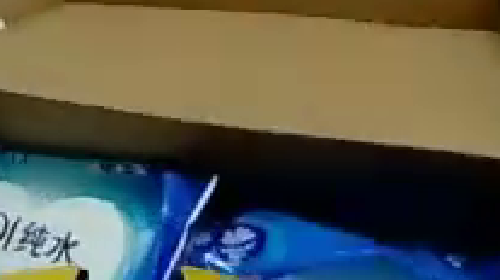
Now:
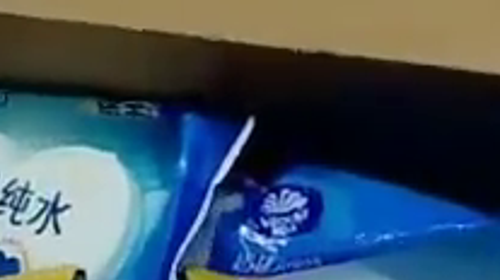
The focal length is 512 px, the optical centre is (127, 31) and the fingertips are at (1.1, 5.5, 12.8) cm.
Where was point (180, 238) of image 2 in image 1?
[164, 267]
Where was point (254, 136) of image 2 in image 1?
[218, 189]
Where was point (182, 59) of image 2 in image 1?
[165, 133]
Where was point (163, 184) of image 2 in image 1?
[150, 225]
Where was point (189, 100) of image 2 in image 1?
[169, 162]
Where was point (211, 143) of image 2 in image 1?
[186, 195]
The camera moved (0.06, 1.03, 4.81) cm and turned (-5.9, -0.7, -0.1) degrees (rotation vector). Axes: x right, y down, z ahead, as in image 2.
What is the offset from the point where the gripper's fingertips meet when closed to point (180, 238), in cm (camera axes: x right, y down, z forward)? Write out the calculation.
Same point in image 1: (164, 267)
Lens distortion: too large to triangulate
Depth by eye ≈ 12.0 cm
Right of the camera ≈ 1.3 cm
Down from the camera ≈ 5.2 cm
From the fingertips = (right, down, depth) - fingertips = (1.3, 5.2, 12.0) - (1.1, 5.5, 12.8) = (0.2, -0.3, -0.8) cm
If I closed now, would that point be between the fingertips? yes
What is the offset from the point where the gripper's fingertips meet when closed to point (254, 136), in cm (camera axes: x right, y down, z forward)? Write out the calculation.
Same point in image 1: (218, 189)
Lens distortion: small
Without the rotation = (218, 189) rotated by (5.9, 0.7, 0.1) degrees = (222, 133)
Shift in x = 222 - 254 = -32 px
Pixels from centre = 222 - 127 = 95 px
Depth = (focal length * move right - pixels from centre * move ahead) / shift = (512 * 0.06 - 95 * 4.81) / (-32) = (30.72 - 456.95) / (-32) = -426.23 / (-32) = 13.3 cm
Right of the camera = (x - centre x) * depth / focal length = (254 - 127) * 13.3 / 512 = 3.3 cm
Down from the camera = (y - centre y) * depth / focal length = (136 - 31) * 13.3 / 512 = 2.7 cm
From the fingertips = (right, down, depth) - fingertips = (3.3, 2.7, 13.3) - (1.1, 5.5, 12.8) = (2.2, -2.8, 0.5) cm
If I closed now, would that point be between the fingertips? no
